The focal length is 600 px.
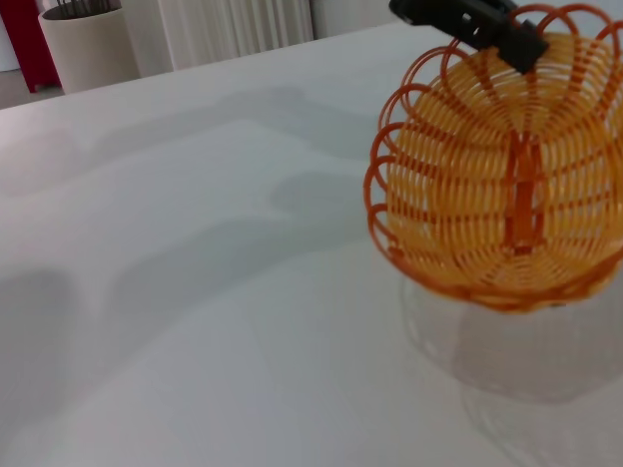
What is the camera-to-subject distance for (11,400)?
304 millimetres

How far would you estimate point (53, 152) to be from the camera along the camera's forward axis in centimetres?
56.6

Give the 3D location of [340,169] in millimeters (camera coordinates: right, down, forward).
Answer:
(23, -50, 468)

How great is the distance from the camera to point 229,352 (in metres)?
0.313

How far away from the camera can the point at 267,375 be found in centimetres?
29.6

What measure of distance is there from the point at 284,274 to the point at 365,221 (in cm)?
7.3

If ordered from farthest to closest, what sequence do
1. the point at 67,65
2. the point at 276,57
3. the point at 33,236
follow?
the point at 67,65 → the point at 276,57 → the point at 33,236

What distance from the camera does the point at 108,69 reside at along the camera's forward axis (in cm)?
206.9

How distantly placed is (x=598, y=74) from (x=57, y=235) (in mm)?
358

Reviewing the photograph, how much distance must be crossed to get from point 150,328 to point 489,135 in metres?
0.210

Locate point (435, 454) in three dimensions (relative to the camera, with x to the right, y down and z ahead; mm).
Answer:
(51, 90, 248)

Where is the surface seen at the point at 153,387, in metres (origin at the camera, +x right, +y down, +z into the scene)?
(-0.078, 0.076, 0.299)

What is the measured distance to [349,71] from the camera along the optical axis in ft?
2.154

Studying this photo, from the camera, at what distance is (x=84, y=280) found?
1.261 feet

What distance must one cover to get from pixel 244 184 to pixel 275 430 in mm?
239

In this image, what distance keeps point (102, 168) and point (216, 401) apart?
1.001 feet

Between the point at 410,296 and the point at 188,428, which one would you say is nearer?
the point at 188,428

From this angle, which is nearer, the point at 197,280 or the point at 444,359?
the point at 444,359

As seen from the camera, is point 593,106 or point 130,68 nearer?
point 593,106

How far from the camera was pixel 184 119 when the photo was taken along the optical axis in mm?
596

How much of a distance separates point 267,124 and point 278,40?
1.641 meters

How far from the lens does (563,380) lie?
0.272m

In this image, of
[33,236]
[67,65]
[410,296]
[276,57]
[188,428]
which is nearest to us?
[188,428]
